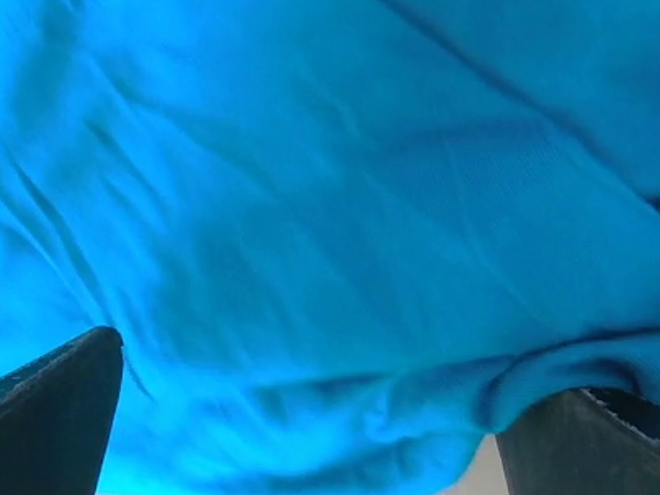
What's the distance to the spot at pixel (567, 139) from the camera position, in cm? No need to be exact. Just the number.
12
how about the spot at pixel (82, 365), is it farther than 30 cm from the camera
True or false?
False
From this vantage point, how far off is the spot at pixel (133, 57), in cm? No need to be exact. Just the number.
14
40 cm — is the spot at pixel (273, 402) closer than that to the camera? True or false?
True
